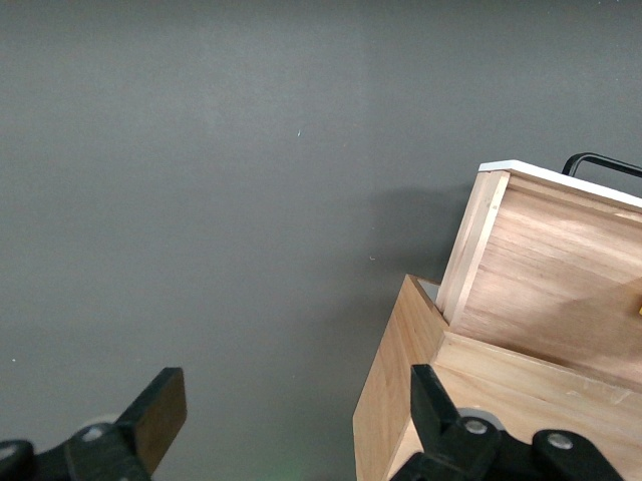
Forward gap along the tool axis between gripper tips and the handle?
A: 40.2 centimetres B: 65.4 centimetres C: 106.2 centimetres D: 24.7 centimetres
D
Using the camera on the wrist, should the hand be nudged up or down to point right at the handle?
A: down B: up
B
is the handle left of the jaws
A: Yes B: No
B
